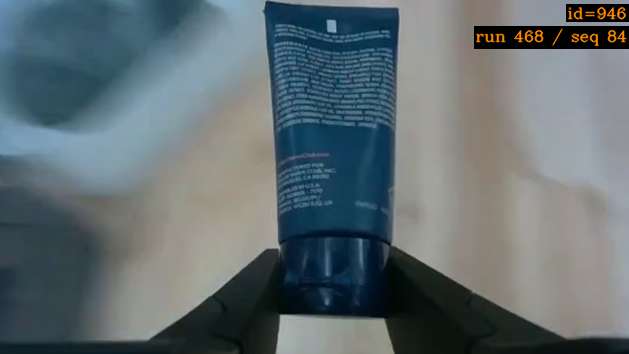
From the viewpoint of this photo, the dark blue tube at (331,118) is 10.1 cm away.
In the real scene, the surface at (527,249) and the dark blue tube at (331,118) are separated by 15.3 cm, point to point.
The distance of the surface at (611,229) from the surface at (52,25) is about 32.6 cm.
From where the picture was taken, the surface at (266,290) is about 7.8 cm away.
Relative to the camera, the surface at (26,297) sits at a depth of 19.6 cm.
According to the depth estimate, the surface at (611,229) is 19.7 cm from the camera.
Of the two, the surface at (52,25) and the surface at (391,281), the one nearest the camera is the surface at (391,281).
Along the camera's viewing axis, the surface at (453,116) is 23.3 cm out.
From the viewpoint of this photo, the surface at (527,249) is 19.7 cm away.
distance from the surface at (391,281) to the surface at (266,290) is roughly 3.2 cm
